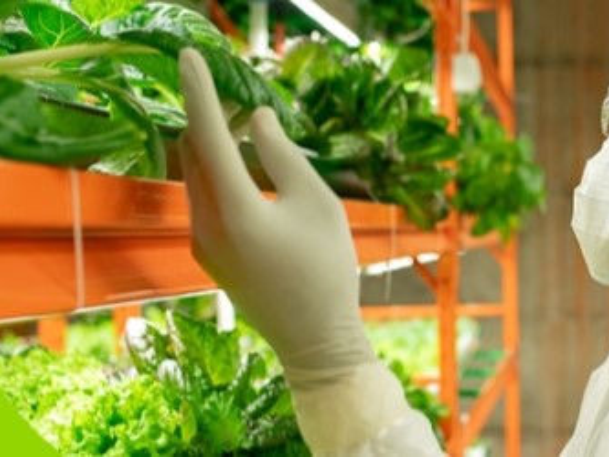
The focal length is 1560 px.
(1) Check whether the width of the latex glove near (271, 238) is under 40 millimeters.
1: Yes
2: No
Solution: 2
